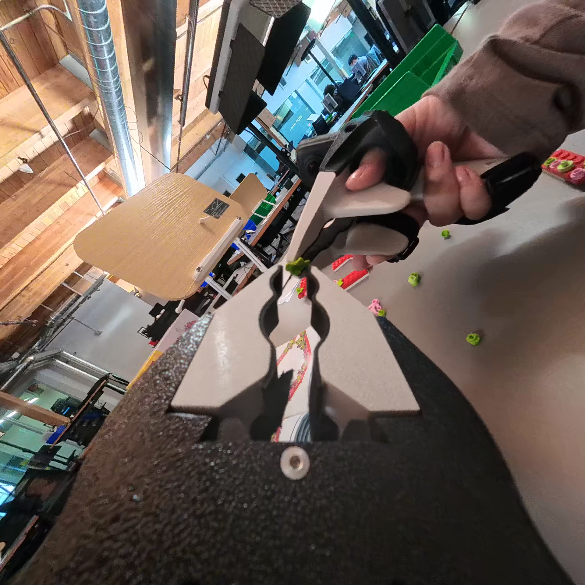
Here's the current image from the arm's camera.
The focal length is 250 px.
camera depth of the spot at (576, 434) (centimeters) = 10.9
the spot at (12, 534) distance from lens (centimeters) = 289.7
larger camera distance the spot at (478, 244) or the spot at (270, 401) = spot at (270, 401)
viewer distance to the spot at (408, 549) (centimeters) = 4.0
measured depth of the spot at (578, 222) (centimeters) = 16.2
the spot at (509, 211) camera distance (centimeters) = 20.9
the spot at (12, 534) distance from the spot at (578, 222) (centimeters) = 529.9
